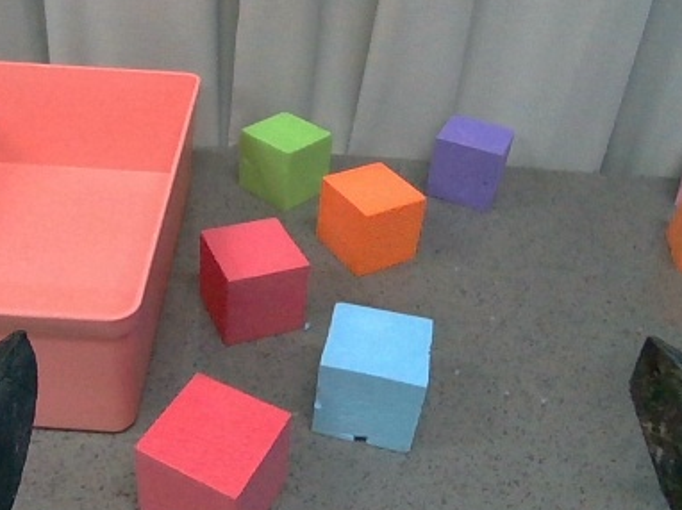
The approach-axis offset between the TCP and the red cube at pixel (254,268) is thirty-two centimetres.
